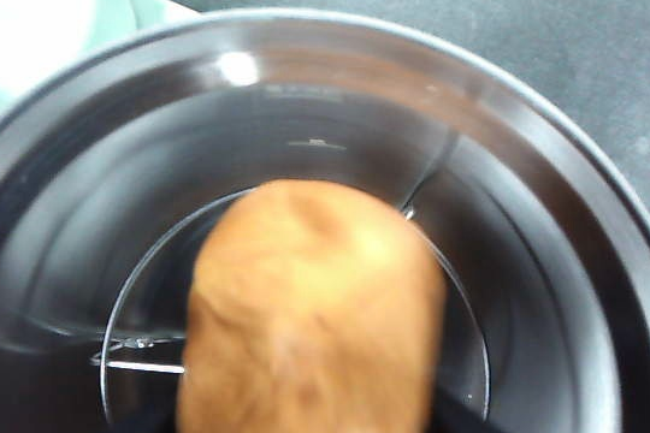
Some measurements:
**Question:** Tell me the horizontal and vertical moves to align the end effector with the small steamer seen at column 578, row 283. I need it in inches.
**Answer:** 2.1 inches right and 1.2 inches up, then it's aligned.

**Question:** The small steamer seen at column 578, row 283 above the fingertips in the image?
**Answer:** Yes.

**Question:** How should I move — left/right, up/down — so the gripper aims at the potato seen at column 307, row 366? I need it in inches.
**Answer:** The move is 0.0 inches right and 1.0 inches up.

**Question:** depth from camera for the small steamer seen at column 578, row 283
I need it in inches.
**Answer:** That's 4.2 inches.

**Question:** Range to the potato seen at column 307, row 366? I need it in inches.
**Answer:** Looks like 3.4 inches.

